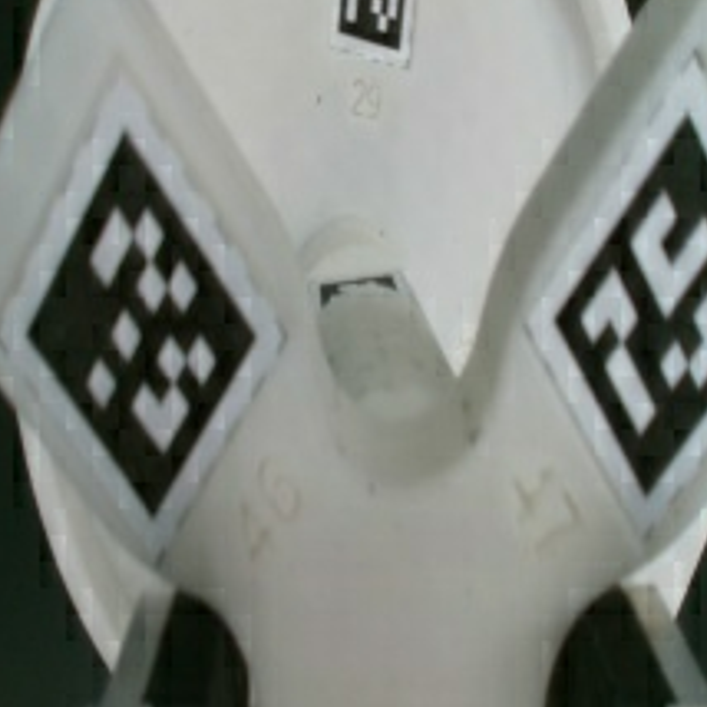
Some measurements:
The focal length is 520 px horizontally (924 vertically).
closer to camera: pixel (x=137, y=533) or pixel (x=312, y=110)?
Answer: Going with pixel (x=137, y=533).
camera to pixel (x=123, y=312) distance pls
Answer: I'd say 0.062 metres.
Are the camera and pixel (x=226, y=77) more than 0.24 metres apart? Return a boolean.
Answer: false
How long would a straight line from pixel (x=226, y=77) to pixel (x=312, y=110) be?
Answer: About 0.027 metres, straight-line.
